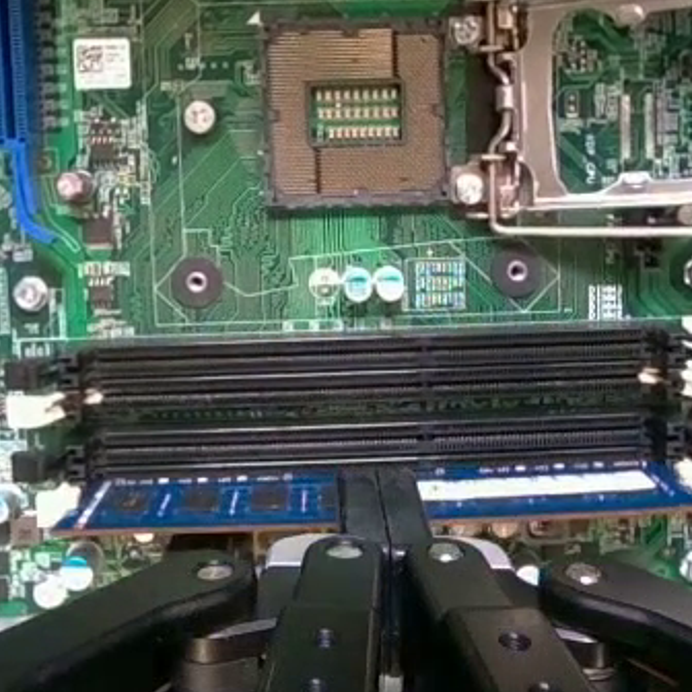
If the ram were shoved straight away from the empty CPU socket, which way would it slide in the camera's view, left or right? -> left
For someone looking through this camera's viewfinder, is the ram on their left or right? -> left
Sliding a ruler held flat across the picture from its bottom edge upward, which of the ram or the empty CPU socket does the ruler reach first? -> the ram
